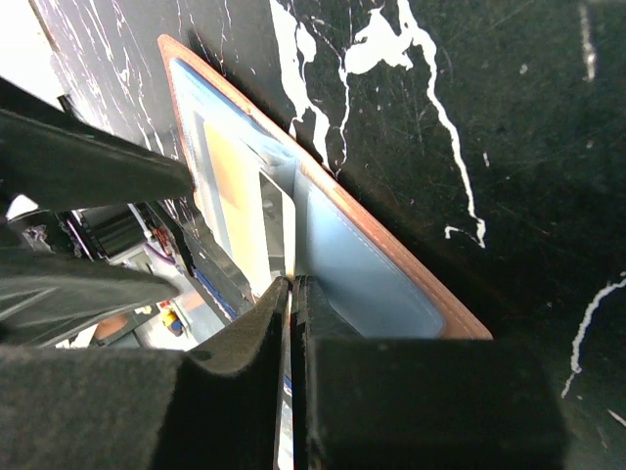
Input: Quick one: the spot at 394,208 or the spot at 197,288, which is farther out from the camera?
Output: the spot at 197,288
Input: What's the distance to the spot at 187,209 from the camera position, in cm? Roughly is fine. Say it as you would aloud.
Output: twenty-nine centimetres
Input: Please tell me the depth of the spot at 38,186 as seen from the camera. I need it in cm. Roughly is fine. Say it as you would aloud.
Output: fifteen centimetres
